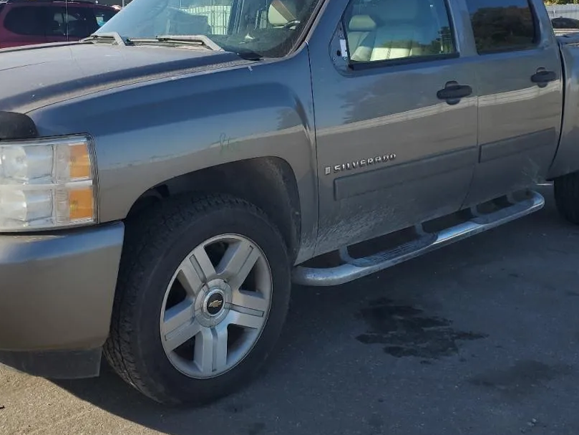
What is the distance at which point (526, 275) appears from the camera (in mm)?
4781

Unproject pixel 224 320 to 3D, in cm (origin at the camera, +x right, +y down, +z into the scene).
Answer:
(-27, 43, 315)

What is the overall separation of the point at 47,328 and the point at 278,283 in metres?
1.06

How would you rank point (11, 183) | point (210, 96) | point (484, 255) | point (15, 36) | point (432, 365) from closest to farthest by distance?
point (11, 183) → point (210, 96) → point (432, 365) → point (484, 255) → point (15, 36)

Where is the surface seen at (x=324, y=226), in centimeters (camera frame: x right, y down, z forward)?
(16, 4, 353)

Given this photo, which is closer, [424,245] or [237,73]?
[237,73]

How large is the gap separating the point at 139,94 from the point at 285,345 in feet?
5.04

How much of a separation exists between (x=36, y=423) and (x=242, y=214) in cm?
116

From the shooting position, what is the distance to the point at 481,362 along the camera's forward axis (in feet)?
11.8

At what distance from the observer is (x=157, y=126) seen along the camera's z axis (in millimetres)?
2720

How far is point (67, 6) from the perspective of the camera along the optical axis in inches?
529

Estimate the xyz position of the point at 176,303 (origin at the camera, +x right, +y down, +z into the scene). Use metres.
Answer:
(-0.46, 0.35, 3.04)

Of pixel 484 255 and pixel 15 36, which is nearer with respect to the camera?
pixel 484 255

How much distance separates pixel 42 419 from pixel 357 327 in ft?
5.42

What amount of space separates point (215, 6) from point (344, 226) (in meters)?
1.35

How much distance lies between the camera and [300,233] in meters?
3.43

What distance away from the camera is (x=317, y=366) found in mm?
3496

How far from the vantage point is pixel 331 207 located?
11.5ft

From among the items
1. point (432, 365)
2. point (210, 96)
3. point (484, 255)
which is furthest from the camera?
point (484, 255)

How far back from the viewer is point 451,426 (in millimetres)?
3033

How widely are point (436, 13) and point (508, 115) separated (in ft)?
2.56

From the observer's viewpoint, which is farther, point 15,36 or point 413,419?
point 15,36

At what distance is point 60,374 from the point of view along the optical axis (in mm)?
2733
